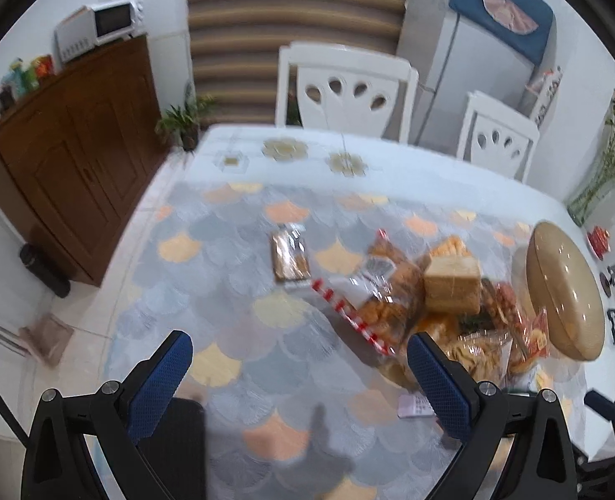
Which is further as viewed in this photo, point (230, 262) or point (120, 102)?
point (120, 102)

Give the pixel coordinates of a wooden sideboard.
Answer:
(71, 147)

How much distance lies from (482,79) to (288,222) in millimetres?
1170

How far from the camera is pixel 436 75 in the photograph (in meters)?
0.80

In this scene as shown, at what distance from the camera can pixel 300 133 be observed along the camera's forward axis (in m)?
0.50

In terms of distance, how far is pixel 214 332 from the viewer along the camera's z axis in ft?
0.77

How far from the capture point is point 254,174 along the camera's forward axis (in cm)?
40.2

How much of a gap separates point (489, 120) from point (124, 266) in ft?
5.39

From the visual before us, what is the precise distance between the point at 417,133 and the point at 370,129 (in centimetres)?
58.6

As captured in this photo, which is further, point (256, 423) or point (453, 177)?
point (453, 177)

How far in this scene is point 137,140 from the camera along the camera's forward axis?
3.790 feet

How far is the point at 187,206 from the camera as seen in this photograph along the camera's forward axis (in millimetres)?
328

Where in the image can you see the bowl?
(564, 289)

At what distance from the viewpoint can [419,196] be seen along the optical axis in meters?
0.41

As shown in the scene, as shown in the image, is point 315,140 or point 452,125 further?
point 452,125

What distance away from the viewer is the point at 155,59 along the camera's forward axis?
1.07m

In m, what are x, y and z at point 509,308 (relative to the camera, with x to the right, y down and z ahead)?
(0.195, 0.054, 0.186)

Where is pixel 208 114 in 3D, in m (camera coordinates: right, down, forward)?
(-0.691, -0.965, 1.537)

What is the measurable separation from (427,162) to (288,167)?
12.21 inches

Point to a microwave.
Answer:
(100,26)
